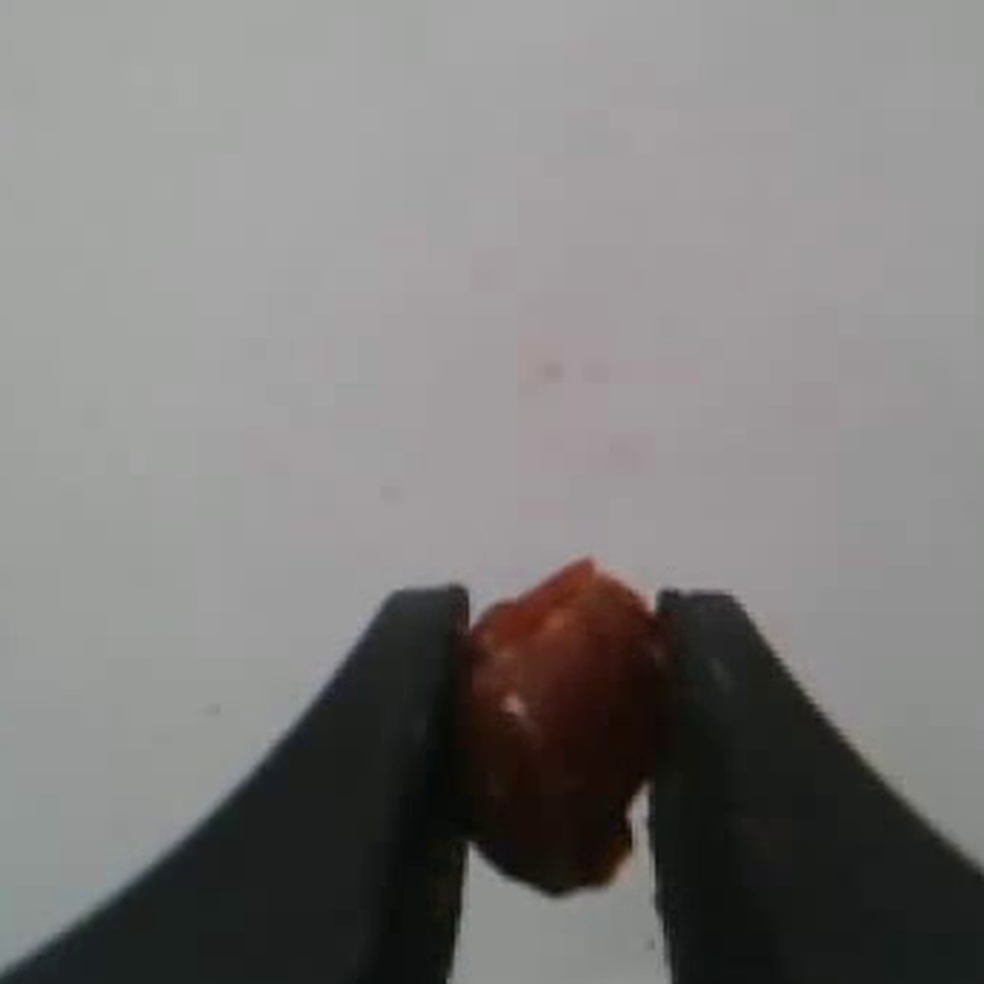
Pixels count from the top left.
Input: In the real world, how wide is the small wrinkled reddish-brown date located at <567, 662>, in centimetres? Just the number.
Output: 1.6
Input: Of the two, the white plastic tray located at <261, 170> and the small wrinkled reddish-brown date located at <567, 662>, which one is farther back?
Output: white plastic tray
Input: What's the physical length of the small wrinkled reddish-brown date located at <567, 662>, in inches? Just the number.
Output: 1.0
